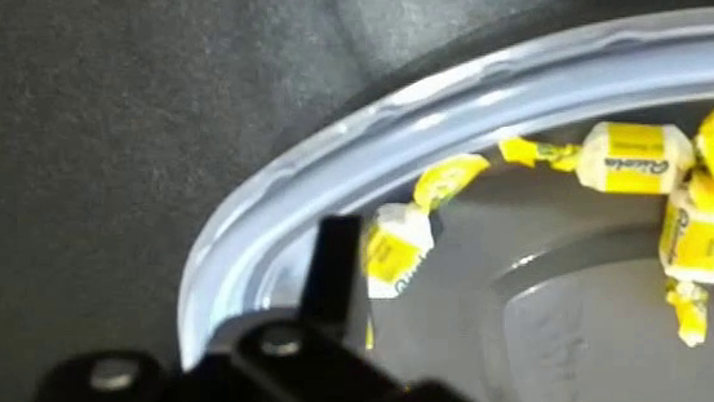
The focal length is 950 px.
(1) what depth is the spot at (518, 123) at
Reply in plain English.
Solution: As far as I can tell, the spot at (518, 123) is 194 mm from the camera.
(2) Depth reading at the spot at (282, 162)? Reply in plain English.
Solution: From where the picture was taken, the spot at (282, 162) is about 237 mm away.
(3) Find the depth of the spot at (541, 296). Reply in plain English.
Solution: The camera's distance to the spot at (541, 296) comes out to 237 mm.
(4) What's the camera's distance to the spot at (202, 74)? Reply in plain English.
Solution: Relative to the camera, the spot at (202, 74) sits at a depth of 240 mm.
(5) From this vantage point, how far off is the spot at (407, 22)? Reply in plain English.
Solution: Relative to the camera, the spot at (407, 22) sits at a depth of 227 mm.
(6) Check whether the distance from the camera to the spot at (72, 168) exceeds 200 mm.
Solution: yes
(7) Where along the depth axis is the spot at (337, 26), counting from the camera? Reply in plain English.
Solution: The picture puts the spot at (337, 26) at a depth of 230 mm.
(8) I need the actual distance from the spot at (202, 74) to the spot at (407, 22), not the on-screen one. Reply in plain English.
Solution: The actual distance between the spot at (202, 74) and the spot at (407, 22) is close to 53 mm.
